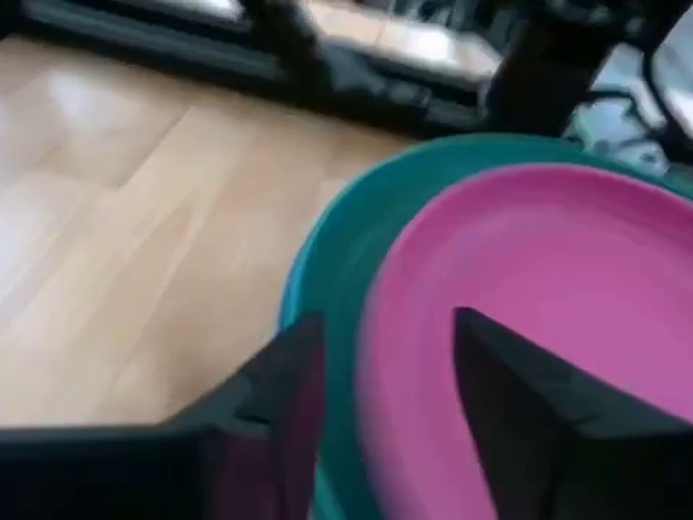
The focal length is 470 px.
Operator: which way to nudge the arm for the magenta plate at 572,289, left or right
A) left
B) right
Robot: B
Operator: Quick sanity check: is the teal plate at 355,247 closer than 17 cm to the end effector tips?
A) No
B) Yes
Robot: B
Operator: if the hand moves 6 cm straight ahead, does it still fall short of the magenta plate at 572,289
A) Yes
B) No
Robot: A
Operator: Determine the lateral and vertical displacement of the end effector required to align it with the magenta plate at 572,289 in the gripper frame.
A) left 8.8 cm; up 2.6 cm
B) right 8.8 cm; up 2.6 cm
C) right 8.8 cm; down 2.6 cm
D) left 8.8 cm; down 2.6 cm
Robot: C
